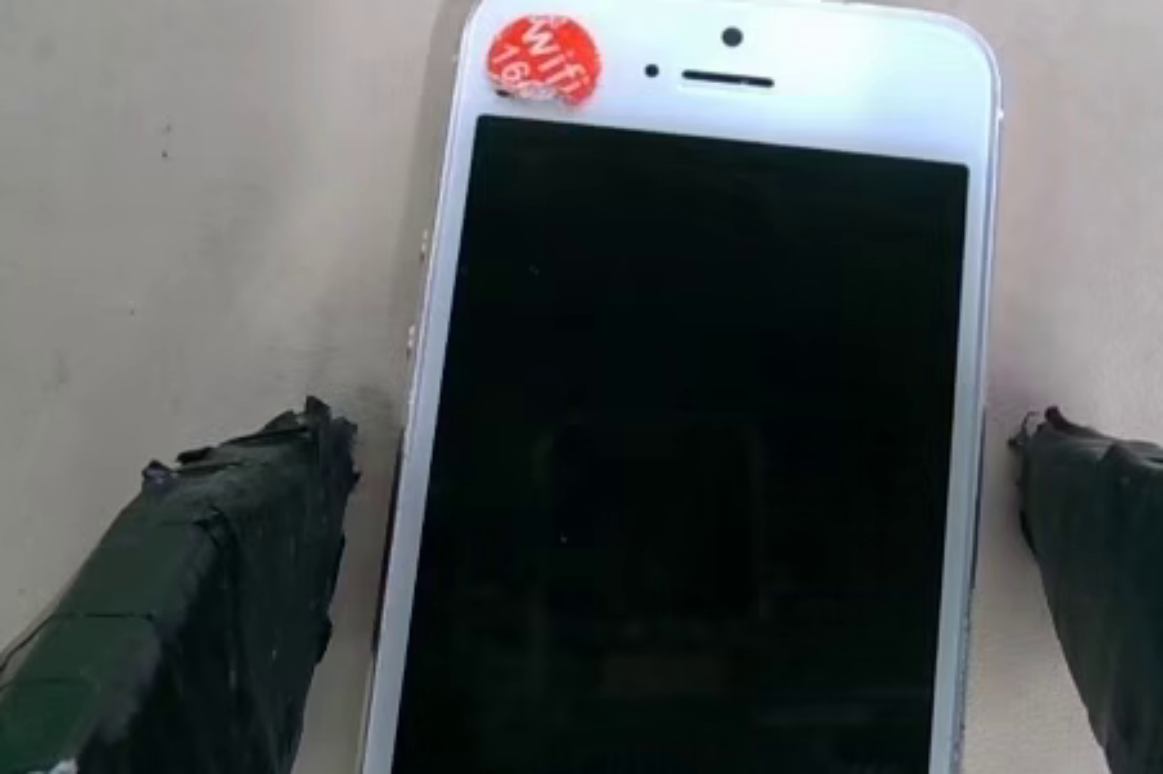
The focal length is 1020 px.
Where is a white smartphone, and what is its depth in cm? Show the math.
Location: (690, 538)
Opposite edges: (399, 483), (977, 521)
Apparent size = √((977 − 399)² + (521 − 483)²) = 579 px
Physical size ≈ 5.6 cm
Distance from the camera = focal length × physical size ÷ apparent size = 1020 × 5.6 ÷ 579 = 9.9 cm
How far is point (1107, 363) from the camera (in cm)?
10.6
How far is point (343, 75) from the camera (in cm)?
11.0
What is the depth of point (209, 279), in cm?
10.8
